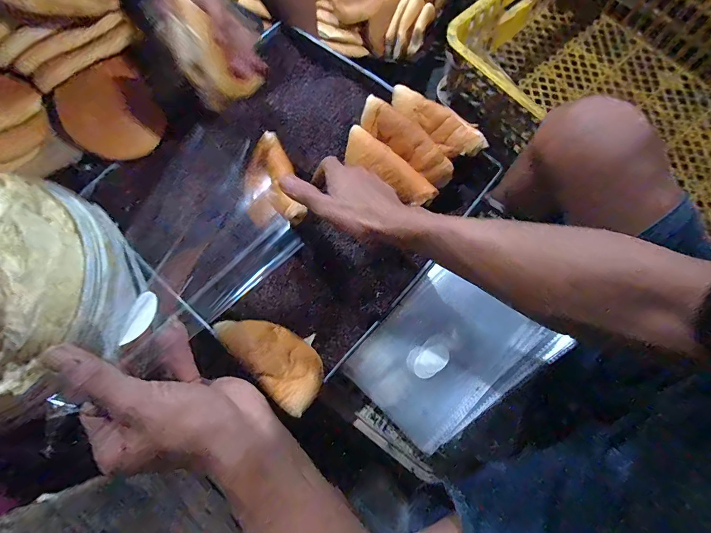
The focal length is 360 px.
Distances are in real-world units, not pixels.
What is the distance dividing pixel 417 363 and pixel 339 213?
0.225 metres

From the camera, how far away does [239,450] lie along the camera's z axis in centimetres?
21.5

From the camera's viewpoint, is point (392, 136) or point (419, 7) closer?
point (392, 136)

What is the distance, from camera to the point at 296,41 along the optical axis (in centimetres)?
59.8

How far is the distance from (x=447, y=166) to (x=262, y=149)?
0.810ft

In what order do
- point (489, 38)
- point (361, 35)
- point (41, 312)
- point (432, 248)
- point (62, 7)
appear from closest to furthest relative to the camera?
point (432, 248) → point (41, 312) → point (62, 7) → point (489, 38) → point (361, 35)

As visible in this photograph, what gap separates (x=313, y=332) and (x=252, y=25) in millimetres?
571

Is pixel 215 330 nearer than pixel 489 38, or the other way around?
pixel 215 330

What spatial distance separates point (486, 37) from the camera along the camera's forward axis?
0.730m

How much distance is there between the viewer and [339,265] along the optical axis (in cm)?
49.8

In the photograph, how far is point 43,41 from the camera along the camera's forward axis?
1.615 ft

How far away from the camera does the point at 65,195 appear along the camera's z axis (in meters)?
0.453

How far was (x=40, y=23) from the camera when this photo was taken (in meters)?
0.484

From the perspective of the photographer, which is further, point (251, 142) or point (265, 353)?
point (251, 142)

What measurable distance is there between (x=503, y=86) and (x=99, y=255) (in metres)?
0.627

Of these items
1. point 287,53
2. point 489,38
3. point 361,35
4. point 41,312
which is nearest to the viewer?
point 41,312

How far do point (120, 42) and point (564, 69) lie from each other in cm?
80.0

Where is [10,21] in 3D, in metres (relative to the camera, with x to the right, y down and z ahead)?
(-0.455, -0.324, 0.478)

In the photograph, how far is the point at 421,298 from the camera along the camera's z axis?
1.568 ft

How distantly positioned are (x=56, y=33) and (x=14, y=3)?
45 millimetres

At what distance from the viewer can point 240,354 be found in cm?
42.4

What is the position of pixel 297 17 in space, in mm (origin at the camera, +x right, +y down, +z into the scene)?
(-108, -468, 683)

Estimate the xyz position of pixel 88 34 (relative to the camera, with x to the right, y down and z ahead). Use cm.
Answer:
(-36.7, -31.8, 49.8)
